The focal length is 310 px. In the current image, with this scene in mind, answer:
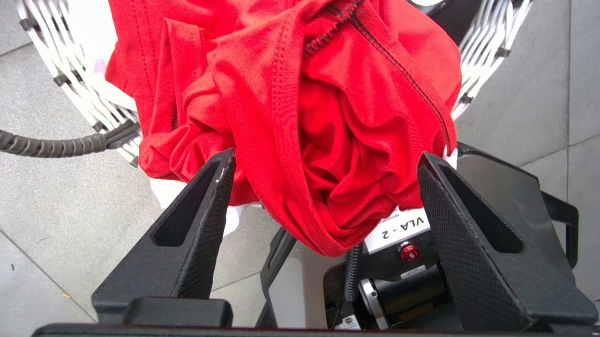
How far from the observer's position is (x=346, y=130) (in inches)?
6.53

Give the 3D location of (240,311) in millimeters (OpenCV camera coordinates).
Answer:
(-149, 359, 780)

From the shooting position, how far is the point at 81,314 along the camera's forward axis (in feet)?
2.397

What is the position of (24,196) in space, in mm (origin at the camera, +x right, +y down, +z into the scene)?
(-530, 50, 590)

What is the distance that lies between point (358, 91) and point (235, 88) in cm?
6.0

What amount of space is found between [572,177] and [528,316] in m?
0.920

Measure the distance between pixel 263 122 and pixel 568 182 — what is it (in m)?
0.905

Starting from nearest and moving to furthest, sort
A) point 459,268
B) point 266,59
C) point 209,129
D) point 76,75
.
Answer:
point 459,268, point 266,59, point 209,129, point 76,75

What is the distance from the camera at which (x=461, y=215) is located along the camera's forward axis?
0.087 metres

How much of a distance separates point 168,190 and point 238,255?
1.612 feet

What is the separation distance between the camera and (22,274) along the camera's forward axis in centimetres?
66.5

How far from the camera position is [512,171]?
41.2 centimetres

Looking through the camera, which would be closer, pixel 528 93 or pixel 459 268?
pixel 459 268

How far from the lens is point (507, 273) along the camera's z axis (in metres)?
0.069

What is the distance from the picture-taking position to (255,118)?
14.9 centimetres

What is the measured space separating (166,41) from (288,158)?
0.123m

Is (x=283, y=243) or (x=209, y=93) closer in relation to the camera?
(x=209, y=93)

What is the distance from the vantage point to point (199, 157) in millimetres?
186

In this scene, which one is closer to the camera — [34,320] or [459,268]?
[459,268]

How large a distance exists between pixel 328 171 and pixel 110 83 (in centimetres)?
17.4

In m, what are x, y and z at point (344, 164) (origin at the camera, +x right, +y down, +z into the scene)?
(0.025, -0.004, 0.170)

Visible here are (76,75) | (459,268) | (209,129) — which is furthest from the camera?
(76,75)

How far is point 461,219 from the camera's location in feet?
0.282
